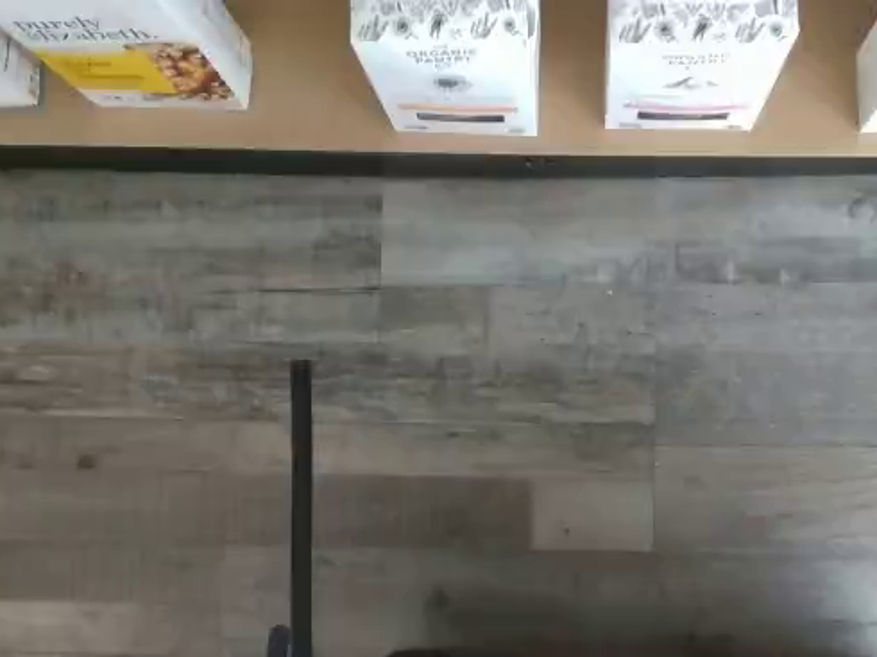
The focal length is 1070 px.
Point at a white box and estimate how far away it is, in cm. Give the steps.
Position in the image: (450, 63)
Opposite edges: (366, 68), (537, 68)
Apparent size = 537 − 366 = 171 px
Actual size ≈ 12.1 cm
Depth = focal length × actual size ÷ apparent size = 1070 × 12.1 ÷ 171 = 75.7 cm
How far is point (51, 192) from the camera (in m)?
1.00
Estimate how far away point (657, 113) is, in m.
0.84
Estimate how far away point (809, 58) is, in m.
0.88
